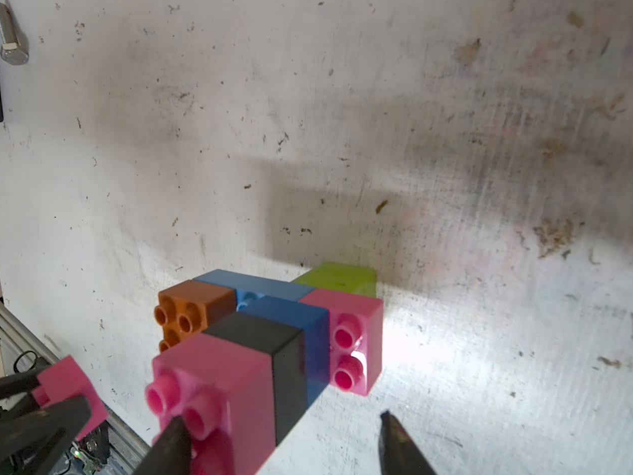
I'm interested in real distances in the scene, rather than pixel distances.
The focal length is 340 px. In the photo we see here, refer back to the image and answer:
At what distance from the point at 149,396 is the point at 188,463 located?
0.024 metres

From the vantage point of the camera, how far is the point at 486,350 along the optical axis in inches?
6.36

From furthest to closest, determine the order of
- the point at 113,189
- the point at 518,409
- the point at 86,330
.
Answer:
the point at 86,330 → the point at 113,189 → the point at 518,409

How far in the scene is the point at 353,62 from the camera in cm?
16.9

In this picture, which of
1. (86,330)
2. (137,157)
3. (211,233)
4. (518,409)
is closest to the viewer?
(518,409)

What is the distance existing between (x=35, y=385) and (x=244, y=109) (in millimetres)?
211

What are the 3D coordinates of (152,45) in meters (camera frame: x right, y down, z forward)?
(-0.117, -0.127, 0.234)

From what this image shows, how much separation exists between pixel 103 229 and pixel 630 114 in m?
0.364

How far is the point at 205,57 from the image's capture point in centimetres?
21.3

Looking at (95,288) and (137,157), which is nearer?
(137,157)

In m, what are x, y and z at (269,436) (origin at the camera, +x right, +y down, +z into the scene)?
(-0.016, 0.061, 0.109)

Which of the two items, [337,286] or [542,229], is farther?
[337,286]

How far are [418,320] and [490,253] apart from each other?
0.046m

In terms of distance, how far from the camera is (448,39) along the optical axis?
14.8cm

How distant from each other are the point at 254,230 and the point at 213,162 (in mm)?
53

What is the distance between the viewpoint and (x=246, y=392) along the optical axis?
98 millimetres

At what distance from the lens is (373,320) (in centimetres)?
14.2

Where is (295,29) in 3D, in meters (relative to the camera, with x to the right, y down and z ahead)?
(-0.012, -0.102, 0.180)

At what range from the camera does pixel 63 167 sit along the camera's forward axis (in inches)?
12.91

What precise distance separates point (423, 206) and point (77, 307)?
0.393m

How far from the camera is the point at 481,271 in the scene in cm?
15.7

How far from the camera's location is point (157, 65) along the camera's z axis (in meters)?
0.235
